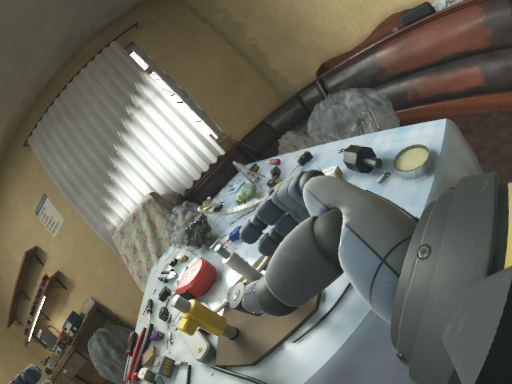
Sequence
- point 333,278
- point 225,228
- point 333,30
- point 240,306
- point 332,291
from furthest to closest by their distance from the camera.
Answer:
point 333,30, point 225,228, point 332,291, point 240,306, point 333,278

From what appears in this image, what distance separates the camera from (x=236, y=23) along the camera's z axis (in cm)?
116.9

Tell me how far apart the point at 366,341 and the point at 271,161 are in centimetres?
48.0

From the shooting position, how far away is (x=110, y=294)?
129.9 cm

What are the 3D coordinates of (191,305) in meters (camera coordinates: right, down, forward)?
(-0.054, 0.096, 0.147)

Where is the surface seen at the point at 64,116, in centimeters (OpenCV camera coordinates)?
(-149.9, -59.1, 100.4)

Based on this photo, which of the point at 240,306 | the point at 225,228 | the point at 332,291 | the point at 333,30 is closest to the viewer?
the point at 240,306

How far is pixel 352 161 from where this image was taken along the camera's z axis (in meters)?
0.218

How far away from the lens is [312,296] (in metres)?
0.074

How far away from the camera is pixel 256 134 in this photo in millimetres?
1393

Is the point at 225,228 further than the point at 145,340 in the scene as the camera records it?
Yes

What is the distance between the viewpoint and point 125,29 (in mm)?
1111

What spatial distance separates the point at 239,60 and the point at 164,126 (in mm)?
842

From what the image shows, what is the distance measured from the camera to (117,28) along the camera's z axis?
1082mm

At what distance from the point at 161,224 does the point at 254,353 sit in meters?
0.937

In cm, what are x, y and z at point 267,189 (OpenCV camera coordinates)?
(2.5, -0.5, 43.9)

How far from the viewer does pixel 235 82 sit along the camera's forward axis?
4.847 feet

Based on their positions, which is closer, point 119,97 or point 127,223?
point 127,223

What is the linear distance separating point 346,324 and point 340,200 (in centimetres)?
10.0

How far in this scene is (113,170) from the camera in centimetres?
120.7

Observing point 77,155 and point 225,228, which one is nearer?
point 225,228

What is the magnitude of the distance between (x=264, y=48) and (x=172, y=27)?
86.5 cm

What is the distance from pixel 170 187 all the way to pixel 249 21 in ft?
4.322
